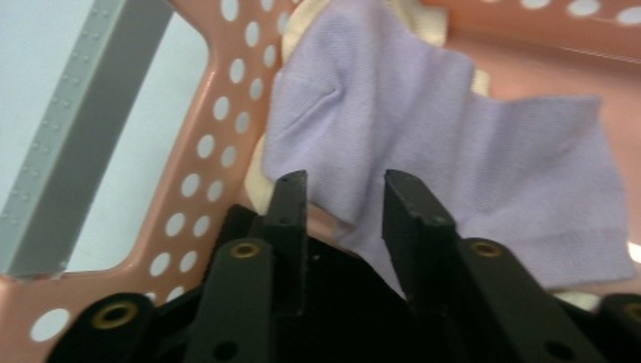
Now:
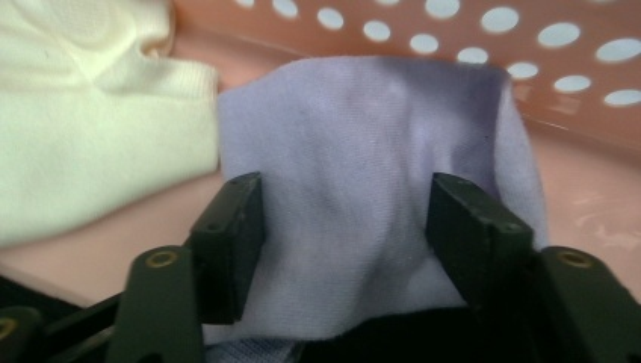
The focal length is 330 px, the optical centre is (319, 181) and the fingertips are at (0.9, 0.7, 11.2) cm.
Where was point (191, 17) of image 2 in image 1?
[461, 18]
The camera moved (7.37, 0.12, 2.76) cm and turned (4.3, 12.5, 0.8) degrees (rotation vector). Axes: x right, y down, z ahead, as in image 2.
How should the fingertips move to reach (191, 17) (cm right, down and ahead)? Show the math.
Match in image 1: (461, 18)
Lens distortion: small
Corrected for the turn = (461, 18) rotated by (-4.3, -12.5, -0.8) degrees = (377, 56)
Parallax in x = 377 - 191 = 186 px
Pixels from centre = 377 - 319 = 58 px
Depth = (focal length · move right - pixels from centre · move ahead) / parallax = (330 · 7.37 - 58 · 2.76) / 186 = (2432.1 - 160.08) / 186 = 2272.02 / 186 = 12.2 cm
Right of the camera = (x - centre x) · depth / focal length = (191 - 319) · 12.2 / 330 = -4.7 cm
Down from the camera = (y - centre y) · depth / focal length = (17 - 181) · 12.2 / 330 = -6.1 cm
Offset = (right, down, depth) - fingertips = (-4.7, -6.1, 12.2) - (0.9, 0.7, 11.2) = (-5.6, -6.8, 1.0) cm
Between the fingers? no
